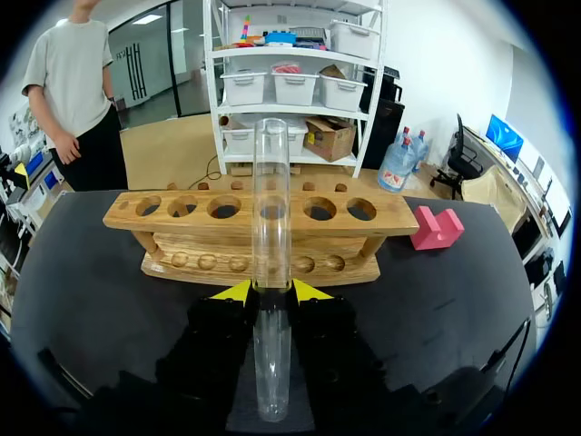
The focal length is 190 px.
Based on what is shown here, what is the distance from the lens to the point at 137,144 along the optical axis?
2.13 meters

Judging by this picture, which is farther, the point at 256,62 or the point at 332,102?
the point at 256,62

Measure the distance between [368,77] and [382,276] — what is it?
1.76m

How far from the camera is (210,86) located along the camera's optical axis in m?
1.02

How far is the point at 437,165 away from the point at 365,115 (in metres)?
1.68

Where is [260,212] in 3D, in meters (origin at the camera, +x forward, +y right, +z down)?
(0.100, -0.009, 0.000)

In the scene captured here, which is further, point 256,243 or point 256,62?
point 256,62

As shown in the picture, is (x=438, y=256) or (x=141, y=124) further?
(x=141, y=124)

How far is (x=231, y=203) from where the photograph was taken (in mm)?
129

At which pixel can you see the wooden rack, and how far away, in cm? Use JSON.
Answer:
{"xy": [391, 222], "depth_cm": 11.2}

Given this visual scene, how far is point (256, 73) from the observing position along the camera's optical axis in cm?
98.4

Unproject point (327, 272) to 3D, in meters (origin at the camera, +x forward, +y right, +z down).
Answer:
(0.164, 0.045, 0.056)

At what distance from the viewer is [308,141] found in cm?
147.0

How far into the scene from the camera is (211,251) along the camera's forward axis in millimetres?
174

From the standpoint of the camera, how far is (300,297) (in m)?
0.08

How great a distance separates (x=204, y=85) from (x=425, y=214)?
130.28 inches

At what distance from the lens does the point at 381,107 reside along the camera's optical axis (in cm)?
123.3

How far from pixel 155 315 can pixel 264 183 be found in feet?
0.53
